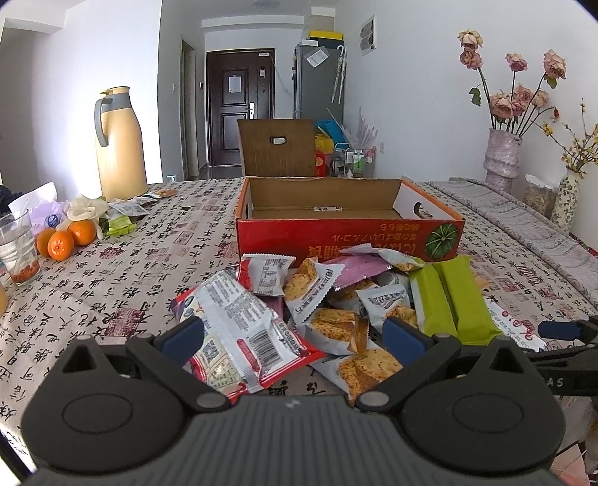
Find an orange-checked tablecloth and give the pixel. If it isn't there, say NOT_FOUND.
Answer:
NOT_FOUND
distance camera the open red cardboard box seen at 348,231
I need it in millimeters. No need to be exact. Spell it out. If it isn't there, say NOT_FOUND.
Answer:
Three hundred forty-four millimetres.
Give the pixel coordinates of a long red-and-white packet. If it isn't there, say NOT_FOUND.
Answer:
239,329
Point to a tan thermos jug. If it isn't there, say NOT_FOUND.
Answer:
120,145
